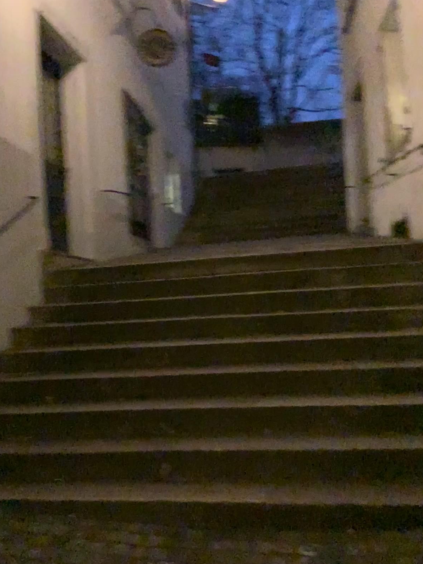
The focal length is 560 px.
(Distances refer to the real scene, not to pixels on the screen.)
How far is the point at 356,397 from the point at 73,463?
168 centimetres

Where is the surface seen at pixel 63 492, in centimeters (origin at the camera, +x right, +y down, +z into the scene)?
(-78, 111, 293)

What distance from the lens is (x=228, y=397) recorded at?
350 centimetres

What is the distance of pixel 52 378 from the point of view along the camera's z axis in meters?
3.91

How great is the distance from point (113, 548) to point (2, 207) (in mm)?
2891

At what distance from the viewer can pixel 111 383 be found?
149 inches

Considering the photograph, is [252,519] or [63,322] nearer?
[252,519]

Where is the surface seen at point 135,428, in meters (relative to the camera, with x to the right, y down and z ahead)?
(-0.47, 0.90, 3.41)

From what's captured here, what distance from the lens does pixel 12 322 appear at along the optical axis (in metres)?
4.43

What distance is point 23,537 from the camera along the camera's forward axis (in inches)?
99.5

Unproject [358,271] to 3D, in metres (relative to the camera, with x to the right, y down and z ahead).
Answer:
(1.22, -0.08, 4.66)

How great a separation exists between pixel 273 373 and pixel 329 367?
362mm

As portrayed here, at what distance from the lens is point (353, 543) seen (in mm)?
2396

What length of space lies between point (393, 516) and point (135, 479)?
132 cm

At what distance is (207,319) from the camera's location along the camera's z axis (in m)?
4.44

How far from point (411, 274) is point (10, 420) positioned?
10.2 feet

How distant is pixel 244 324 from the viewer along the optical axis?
169 inches

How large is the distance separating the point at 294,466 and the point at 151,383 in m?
1.19

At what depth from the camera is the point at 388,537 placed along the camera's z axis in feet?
7.91
